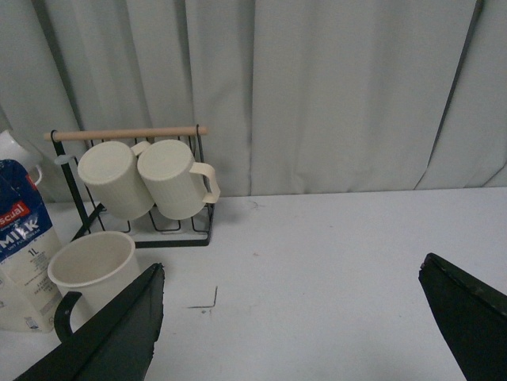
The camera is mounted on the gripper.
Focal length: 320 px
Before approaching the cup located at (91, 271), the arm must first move 22 cm to the left and 22 cm down.
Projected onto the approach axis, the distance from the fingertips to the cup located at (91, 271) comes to 23 cm.
